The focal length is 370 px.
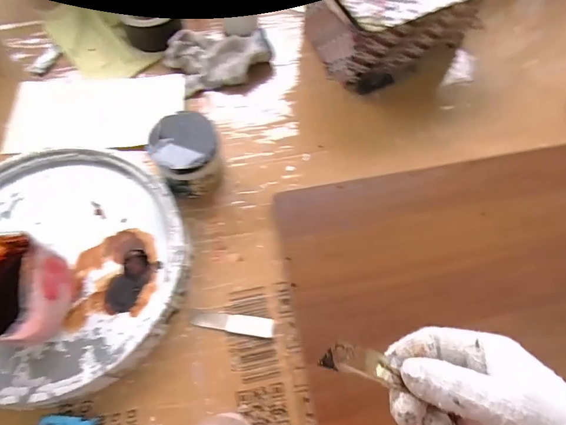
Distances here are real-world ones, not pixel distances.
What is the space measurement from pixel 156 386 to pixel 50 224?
0.226m

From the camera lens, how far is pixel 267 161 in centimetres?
51.3

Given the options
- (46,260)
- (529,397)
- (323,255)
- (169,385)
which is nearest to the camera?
(529,397)

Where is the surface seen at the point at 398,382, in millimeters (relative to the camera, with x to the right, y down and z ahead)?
(70, 103, 227)

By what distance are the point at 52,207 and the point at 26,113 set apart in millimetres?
154

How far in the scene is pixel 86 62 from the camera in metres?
0.556

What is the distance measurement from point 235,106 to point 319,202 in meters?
0.199

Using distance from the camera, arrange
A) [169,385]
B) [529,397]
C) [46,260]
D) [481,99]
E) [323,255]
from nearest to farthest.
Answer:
[529,397] → [46,260] → [169,385] → [323,255] → [481,99]

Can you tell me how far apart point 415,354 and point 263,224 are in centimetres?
27.2

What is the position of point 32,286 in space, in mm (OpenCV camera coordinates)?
(-230, 68, 344)

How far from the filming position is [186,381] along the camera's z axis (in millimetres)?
404

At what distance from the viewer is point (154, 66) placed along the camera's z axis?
555mm

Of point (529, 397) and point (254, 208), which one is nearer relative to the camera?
point (529, 397)

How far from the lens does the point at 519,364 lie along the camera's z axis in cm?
22.5

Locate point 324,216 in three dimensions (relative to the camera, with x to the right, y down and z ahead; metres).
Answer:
(0.052, 0.006, 0.474)

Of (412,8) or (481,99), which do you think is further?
(481,99)

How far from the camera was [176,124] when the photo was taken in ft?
1.428

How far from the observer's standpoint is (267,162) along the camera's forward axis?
512mm

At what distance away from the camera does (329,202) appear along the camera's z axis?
477mm

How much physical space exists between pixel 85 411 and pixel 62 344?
0.247ft

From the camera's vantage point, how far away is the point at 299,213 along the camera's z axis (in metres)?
0.470

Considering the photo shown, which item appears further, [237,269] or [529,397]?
[237,269]

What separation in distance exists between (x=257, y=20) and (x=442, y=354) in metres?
0.557
